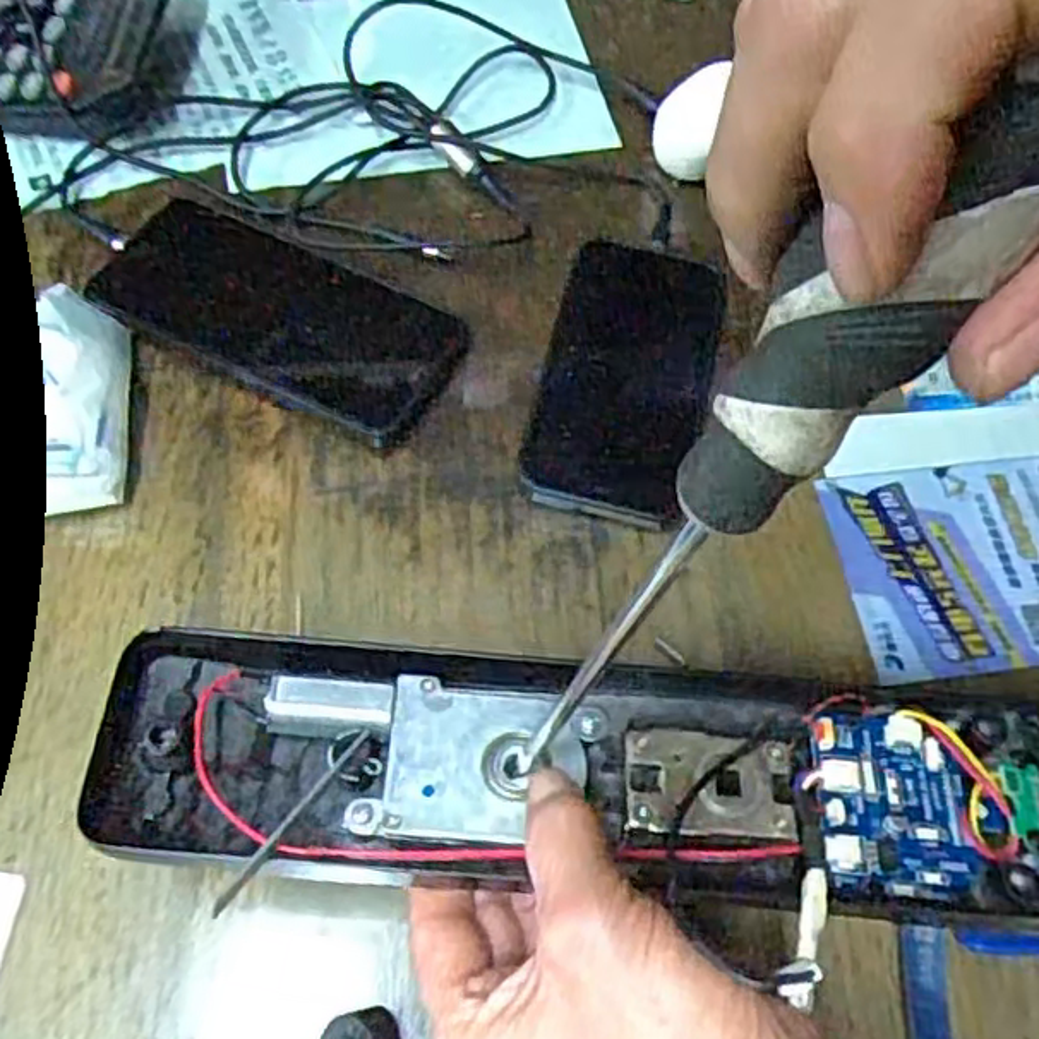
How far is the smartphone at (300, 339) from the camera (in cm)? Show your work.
Edge pixels: (115, 252), (438, 397)
True size across the view ≈ 16.6 cm
Size in the image = √((438 − 115)² + (397 − 252)²) = 354 px
Focal length ≈ 1010 px
Depth = focal length × true size ÷ size in the image = 1010 × 16.6 ÷ 354 = 47.4 cm
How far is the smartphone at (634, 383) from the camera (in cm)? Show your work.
Edge pixels: (660, 251), (590, 516)
True size across the view ≈ 12.6 cm
Size in the image = √((660 − 590)² + (516 − 251)²) = 274 px
Depth = focal length × true size ÷ size in the image = 1010 × 12.6 ÷ 274 = 46.4 cm
